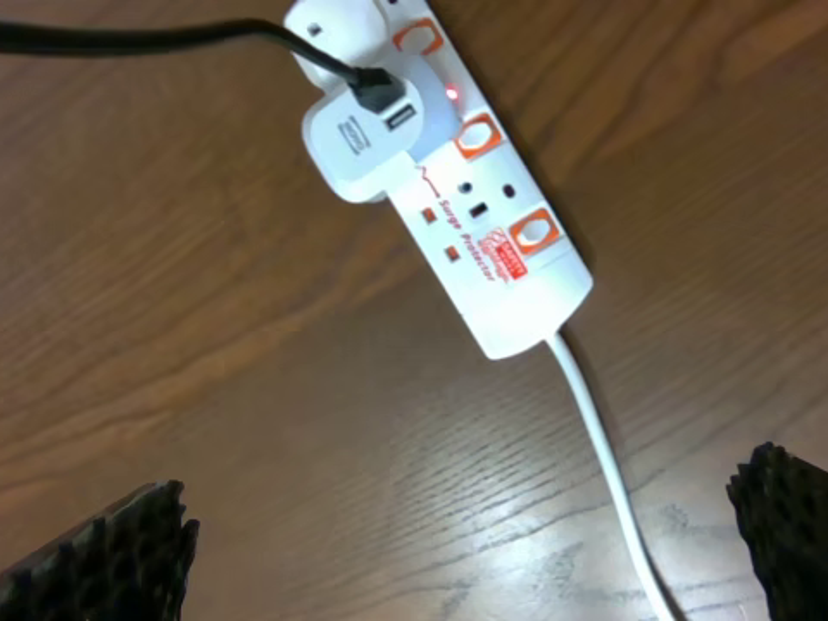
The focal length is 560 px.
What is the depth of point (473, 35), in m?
0.28
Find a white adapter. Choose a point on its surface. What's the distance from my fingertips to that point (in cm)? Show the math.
Where the fingertips would meet: at (438, 513), depth ≈ 9.5 cm
White adapter: at (428, 154), depth ≈ 25.1 cm
Ahead = object depth - fingertip depth = 25.1 - 9.5 = 15.6 cm
Right of the fingertips ≈ -0.5 cm
Down from the fingertips ≈ -10.4 cm
Distance = sqrt(ahead^2 + right^2 + down^2) = sqrt(15.6^2 + (-0.5)^2 + (-10.4)^2) = 18.8 cm
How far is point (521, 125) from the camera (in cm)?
28.7
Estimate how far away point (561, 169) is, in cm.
28.7
